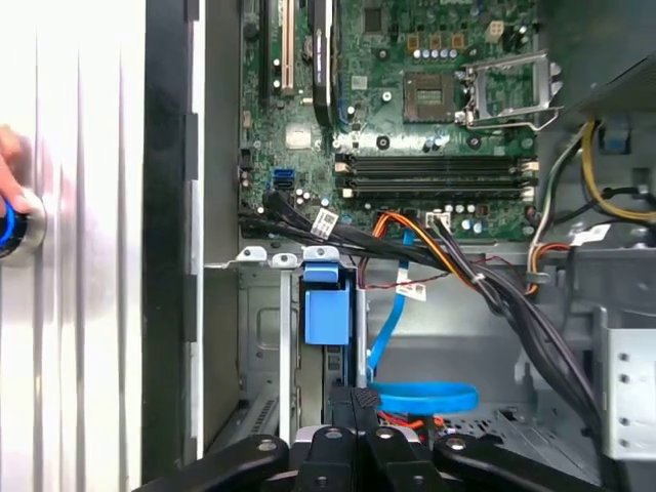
### Pick the nearer of the point at (42, 103) and the point at (645, 240).
A: the point at (645, 240)
B: the point at (42, 103)
A: the point at (645, 240)

### Pick the nearer of the point at (98, 88) and the point at (629, 417).
A: the point at (98, 88)
B: the point at (629, 417)
B: the point at (629, 417)

### Give me the range from the camera to the point at (503, 56).
A: 87.0 cm
B: 21.0 cm
C: 54.2 cm
D: 33.7 cm
D: 33.7 cm

### Does the point at (237, 18) sit beyond the 10 cm mark from the camera?
A: No
B: Yes
B: Yes

### Find the depth of the point at (505, 45).
A: 33.6 cm
B: 71.2 cm
A: 33.6 cm

